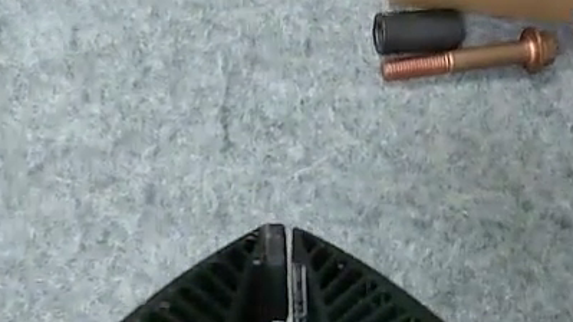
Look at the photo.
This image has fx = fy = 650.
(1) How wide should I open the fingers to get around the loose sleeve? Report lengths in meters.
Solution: 0.018 metres
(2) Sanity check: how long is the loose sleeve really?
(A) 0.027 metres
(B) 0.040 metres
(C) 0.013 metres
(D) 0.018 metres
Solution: (B) 0.040 metres
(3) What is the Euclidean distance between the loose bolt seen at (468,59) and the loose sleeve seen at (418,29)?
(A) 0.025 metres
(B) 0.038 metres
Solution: (A) 0.025 metres
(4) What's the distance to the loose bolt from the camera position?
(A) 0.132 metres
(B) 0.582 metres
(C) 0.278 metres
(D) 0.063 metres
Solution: (C) 0.278 metres
